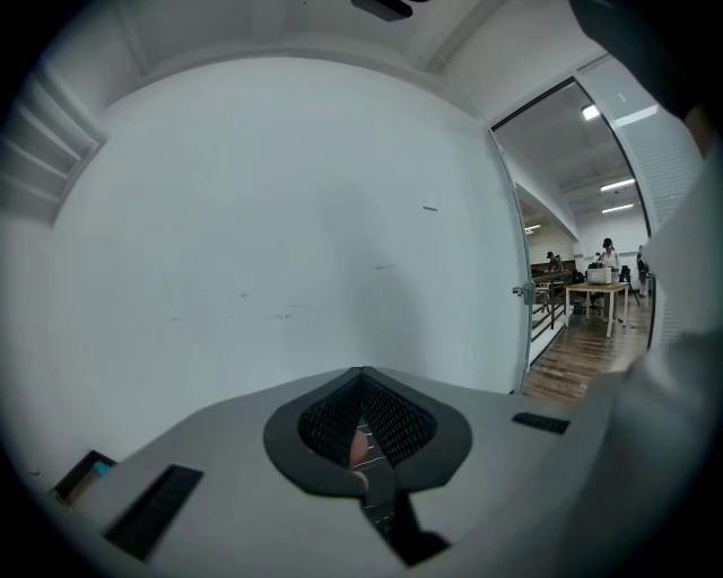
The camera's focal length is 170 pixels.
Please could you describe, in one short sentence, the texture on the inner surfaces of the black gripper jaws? The inner surfaces have a mesh-like texture of many small holes or bumps.
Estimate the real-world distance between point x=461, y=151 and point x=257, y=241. 1282 mm
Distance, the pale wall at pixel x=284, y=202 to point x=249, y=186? 145 mm
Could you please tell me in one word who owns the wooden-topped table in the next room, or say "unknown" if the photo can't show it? Unknown
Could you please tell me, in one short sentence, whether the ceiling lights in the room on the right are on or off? The ceiling lights in that room are on.
